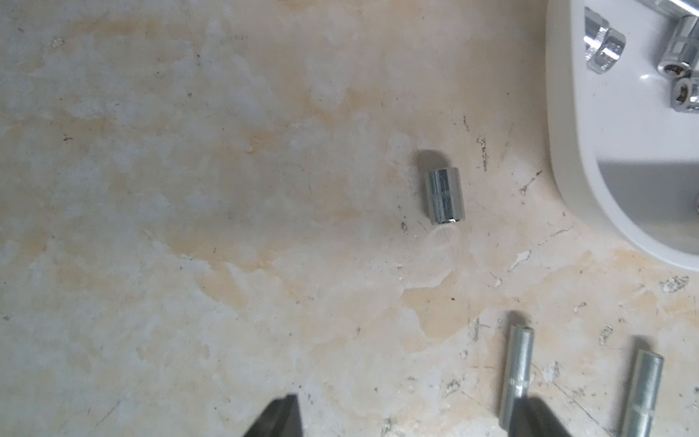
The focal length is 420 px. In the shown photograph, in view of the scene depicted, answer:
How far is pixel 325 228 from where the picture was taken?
22.2 cm

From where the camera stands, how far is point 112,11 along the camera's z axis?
0.790 feet

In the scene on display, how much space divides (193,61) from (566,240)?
217 mm

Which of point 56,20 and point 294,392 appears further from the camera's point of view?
point 56,20

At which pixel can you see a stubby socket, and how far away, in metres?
[443,196], 0.200 metres

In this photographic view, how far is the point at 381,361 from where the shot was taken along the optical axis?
21.7 cm

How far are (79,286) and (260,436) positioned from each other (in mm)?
194

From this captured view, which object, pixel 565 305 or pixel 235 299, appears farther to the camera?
pixel 235 299

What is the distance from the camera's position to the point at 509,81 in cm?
20.9

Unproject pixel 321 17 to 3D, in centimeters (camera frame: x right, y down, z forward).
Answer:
(-1.4, -10.2, 22.4)

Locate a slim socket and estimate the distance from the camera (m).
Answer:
[517,362], 0.199 m

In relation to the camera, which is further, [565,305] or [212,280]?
[212,280]

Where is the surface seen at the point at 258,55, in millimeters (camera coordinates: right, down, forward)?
(-47, -83, 229)

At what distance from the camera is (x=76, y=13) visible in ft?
0.80

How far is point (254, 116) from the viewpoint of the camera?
0.23m

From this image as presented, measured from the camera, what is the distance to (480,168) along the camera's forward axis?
0.692 feet

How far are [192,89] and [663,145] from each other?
0.25m

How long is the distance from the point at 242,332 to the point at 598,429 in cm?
18.6

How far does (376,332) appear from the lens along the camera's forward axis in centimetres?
21.8
